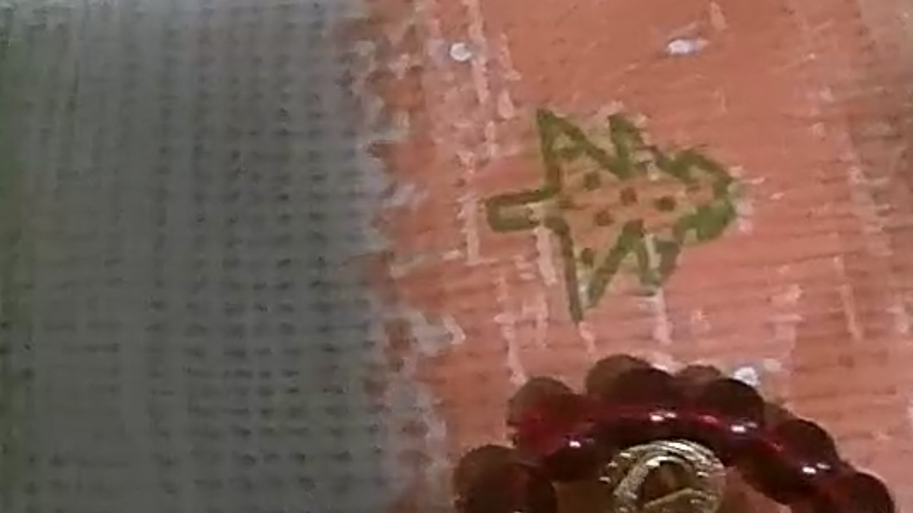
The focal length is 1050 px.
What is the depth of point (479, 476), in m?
0.156
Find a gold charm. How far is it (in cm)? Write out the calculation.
Position in the image: (669, 489)
Opposite edges: (611, 510), (720, 510)
Apparent size = 720 − 611 = 109 px
Actual size ≈ 1.7 cm
Distance = focal length × actual size / apparent size = 1050 × 1.7 / 109 = 16.4 cm
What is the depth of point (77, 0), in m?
0.178
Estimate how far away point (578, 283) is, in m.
0.170
